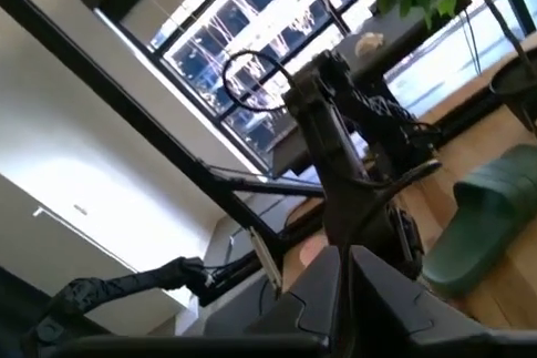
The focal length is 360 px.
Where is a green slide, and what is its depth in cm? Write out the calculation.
Location: (503, 193)
Edges: (454, 192), (512, 240)
Apparent size = sqrt((512 - 454)**2 + (240 - 192)**2) = 75 px
Actual size ~ 10.4 cm
Depth = focal length * actual size / apparent size = 360 * 10.4 / 75 = 49.9 cm
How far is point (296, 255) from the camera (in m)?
0.837
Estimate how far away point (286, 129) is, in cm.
138.7
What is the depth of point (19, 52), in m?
3.127
